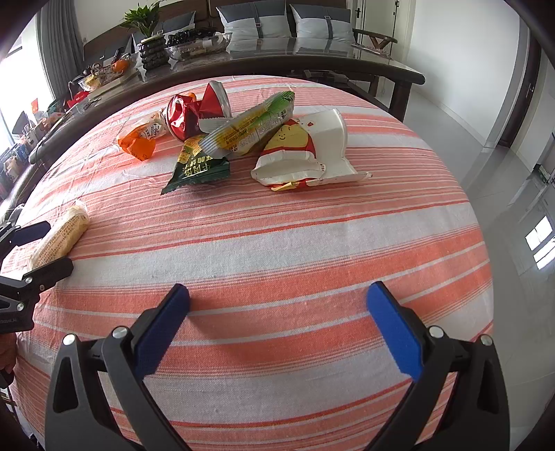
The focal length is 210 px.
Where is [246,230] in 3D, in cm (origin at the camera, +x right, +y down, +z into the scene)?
(-1.9, 0.0, 13.5)

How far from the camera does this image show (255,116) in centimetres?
13.6

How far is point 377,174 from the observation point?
0.166 m

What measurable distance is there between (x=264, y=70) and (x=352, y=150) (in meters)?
0.362

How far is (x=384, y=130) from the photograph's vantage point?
0.703ft

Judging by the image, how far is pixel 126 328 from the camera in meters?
0.063

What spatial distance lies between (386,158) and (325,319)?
0.161m

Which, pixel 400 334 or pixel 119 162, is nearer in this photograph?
pixel 400 334

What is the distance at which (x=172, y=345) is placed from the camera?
9.3 centimetres

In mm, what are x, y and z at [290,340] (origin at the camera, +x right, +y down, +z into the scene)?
(7, 55, 97)

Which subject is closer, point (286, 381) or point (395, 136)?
point (286, 381)

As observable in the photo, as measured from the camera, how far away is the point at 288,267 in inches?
4.72

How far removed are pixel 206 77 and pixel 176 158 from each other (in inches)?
12.85

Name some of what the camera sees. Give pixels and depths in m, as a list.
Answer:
- white crumpled carton (309,153): 0.153 m

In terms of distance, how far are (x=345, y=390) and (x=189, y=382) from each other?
78 mm

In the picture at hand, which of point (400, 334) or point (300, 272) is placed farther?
point (300, 272)

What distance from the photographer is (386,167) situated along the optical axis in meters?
0.172

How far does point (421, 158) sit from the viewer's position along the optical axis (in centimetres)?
18.5
